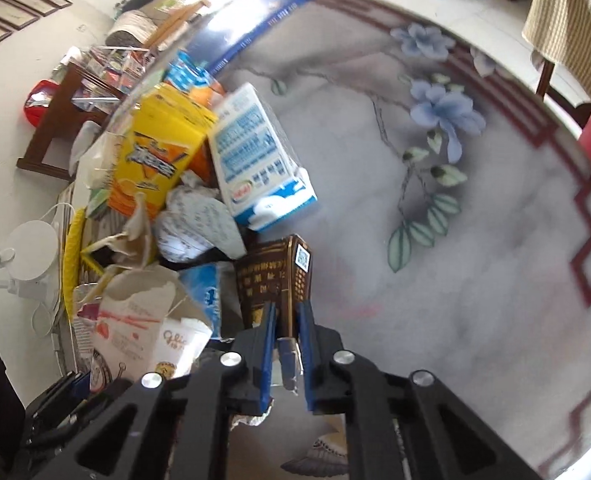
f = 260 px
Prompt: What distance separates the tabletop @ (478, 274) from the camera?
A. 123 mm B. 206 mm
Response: A.

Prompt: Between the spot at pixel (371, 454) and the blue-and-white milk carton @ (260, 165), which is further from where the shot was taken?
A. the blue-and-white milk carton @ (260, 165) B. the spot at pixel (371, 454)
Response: A.

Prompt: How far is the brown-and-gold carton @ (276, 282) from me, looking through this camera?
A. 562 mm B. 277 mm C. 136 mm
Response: C.

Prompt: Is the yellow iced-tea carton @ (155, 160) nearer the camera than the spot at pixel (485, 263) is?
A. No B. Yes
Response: A.

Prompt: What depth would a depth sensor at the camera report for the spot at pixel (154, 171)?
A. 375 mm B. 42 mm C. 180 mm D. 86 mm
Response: C.

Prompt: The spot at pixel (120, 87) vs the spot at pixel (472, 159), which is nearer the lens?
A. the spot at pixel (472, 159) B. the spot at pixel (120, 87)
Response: A.

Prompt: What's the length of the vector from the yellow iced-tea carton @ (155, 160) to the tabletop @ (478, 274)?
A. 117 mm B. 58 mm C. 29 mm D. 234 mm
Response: D.

